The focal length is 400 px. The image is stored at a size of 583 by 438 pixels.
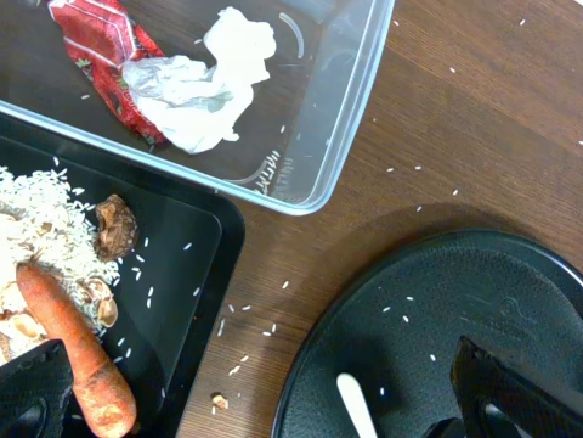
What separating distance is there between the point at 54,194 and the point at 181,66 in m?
0.125

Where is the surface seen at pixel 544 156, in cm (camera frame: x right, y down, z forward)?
(24.6, -6.1, 40.0)

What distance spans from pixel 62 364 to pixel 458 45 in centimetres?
40.1

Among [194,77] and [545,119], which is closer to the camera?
[194,77]

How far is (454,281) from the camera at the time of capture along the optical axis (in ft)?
1.172

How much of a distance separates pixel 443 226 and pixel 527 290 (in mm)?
106

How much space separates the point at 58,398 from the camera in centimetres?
8.7

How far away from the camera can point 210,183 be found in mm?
204

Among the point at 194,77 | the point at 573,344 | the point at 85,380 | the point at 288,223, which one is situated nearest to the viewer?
the point at 85,380

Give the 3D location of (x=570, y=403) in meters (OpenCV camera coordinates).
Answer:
(0.045, 0.030, 0.066)

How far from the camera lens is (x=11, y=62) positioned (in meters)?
0.255

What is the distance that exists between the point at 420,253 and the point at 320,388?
141 mm

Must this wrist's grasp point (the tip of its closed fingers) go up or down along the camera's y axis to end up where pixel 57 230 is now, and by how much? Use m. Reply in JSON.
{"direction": "up", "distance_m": 0.026}

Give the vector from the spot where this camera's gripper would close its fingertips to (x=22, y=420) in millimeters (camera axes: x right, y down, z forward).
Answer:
(-47, 7, -19)

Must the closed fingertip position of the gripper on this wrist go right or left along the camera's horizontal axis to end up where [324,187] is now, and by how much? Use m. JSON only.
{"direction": "right", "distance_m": 0.026}

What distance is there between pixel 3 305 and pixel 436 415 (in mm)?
349

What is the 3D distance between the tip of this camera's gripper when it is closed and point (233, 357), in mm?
219

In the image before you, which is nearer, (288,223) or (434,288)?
(288,223)

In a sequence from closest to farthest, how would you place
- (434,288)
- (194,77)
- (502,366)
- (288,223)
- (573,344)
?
(502,366), (194,77), (288,223), (434,288), (573,344)

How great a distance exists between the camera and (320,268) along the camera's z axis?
323 millimetres

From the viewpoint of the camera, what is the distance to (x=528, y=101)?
39.5cm

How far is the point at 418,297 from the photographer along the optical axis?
1.134 ft

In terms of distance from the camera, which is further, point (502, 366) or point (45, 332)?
point (45, 332)

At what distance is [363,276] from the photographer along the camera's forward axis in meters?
0.330

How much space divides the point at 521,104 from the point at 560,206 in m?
0.107

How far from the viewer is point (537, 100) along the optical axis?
0.399m

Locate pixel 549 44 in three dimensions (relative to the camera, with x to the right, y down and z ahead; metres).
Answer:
(0.255, -0.173, 0.406)
